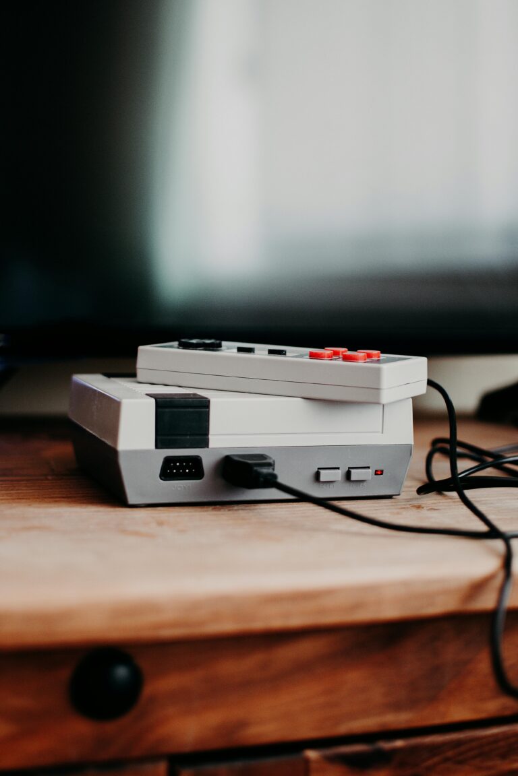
the black knob seen at 106,684 aperture needed (meters): 0.027
the white controller seen at 283,369 depth (meters): 0.483
more distant: the black knob seen at 106,684 or the mini game console seen at 225,424: mini game console
length of the mini game console seen at 225,424 (meters): 0.149
the white controller seen at 283,369 end-to-end length (meters): 0.133
real distance the mini game console seen at 225,424 to the black knob seen at 106,684 (meters): 0.133
